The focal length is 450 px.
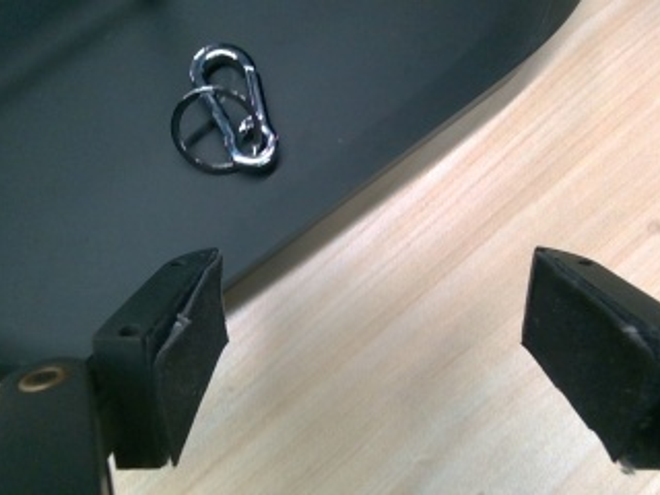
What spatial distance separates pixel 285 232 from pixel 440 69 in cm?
8.8

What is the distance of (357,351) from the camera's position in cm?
15.8

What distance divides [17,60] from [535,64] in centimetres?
19.6

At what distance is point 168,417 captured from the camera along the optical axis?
68 millimetres

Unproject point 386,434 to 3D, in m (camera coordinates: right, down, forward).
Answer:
(0.020, 0.065, 0.156)

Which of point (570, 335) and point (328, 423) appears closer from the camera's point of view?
point (570, 335)

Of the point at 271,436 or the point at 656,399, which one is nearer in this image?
the point at 656,399

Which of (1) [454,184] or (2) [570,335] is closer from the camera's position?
(2) [570,335]

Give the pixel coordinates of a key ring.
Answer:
(229, 110)

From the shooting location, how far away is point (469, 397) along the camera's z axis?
0.524ft

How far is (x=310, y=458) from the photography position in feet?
0.500

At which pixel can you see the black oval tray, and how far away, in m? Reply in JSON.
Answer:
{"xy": [17, 186], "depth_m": 0.155}

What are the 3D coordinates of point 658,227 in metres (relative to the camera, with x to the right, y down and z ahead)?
(0.130, -0.008, 0.175)

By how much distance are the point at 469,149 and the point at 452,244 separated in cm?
3.8

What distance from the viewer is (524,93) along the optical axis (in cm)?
17.7

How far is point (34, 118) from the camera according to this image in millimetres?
158

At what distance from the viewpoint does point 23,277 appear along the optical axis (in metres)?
0.152

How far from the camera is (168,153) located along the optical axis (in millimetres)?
161

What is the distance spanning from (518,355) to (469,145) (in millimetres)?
81
